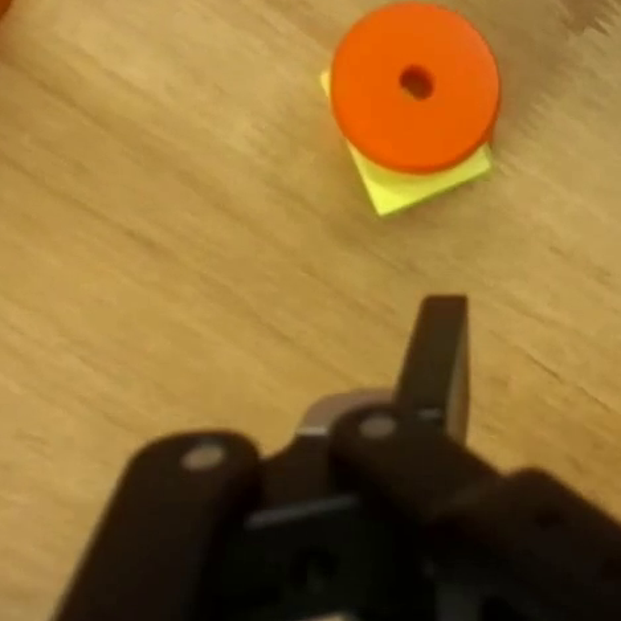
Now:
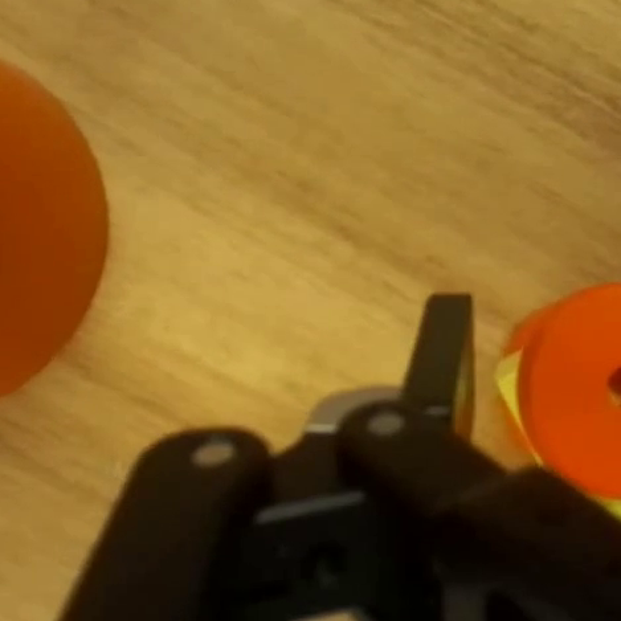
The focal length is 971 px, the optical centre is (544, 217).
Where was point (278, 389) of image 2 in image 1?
[160, 91]
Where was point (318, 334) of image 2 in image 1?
[199, 51]
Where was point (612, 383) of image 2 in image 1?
[403, 79]
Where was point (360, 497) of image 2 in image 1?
on the gripper
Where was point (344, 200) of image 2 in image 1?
out of view
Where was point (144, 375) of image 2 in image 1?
[52, 66]
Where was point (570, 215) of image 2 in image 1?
out of view
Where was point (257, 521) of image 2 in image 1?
on the gripper
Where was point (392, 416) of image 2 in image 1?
on the gripper
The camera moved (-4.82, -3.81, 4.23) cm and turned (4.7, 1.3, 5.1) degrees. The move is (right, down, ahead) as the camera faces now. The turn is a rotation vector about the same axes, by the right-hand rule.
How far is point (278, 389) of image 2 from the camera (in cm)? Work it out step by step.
Match in image 1: (160, 91)
Lens distortion: small
Corrected for the turn = (160, 91) rotated by (-4.7, -1.3, -5.1) degrees = (130, 206)
Disparity in y = 206 - 389 = -183 px
Pixels from centre = 206 - 217 = -11 px
Depth = (focal length * move down - pixels from centre * move ahead) / disparity = (971 * (-3.81) - (-11) * 4.23) / (-183) = (-3699.51 - (-46.53)) / (-183) = -3652.98 / (-183) = 20.0 cm
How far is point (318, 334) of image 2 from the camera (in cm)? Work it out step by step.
Match in image 1: (199, 51)
Lens distortion: small
Corrected for the turn = (199, 51) rotated by (-4.7, -1.3, -5.1) degrees = (167, 163)
Disparity in y = 163 - 334 = -171 px
Pixels from centre = 163 - 217 = -54 px
Depth = (focal length * move down - pixels from centre * move ahead) / disparity = (971 * (-3.81) - (-54) * 4.23) / (-171) = (-3699.51 - (-228.42)) / (-171) = -3471.09 / (-171) = 20.3 cm
